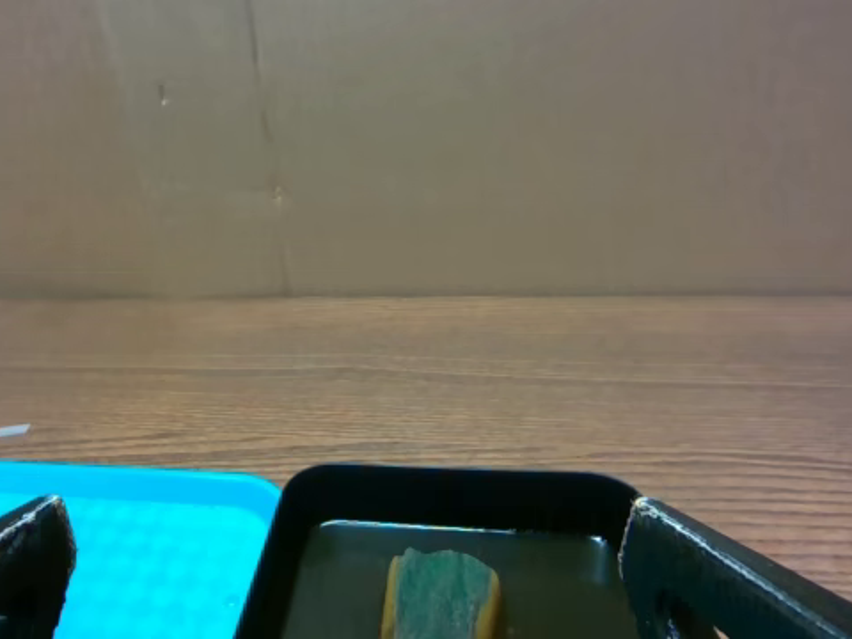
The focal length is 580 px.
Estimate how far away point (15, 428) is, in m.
0.464
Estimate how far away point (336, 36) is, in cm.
53.2
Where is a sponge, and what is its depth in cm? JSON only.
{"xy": [442, 588], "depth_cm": 26.0}
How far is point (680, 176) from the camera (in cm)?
54.1
